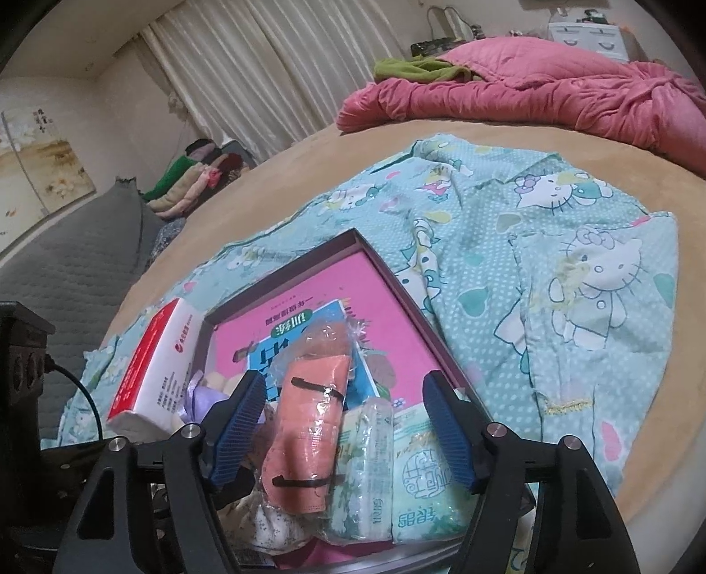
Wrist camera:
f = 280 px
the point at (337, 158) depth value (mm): 732
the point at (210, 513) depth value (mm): 40
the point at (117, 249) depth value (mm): 1028
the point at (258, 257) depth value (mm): 466
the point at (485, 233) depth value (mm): 248
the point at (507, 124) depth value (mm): 453
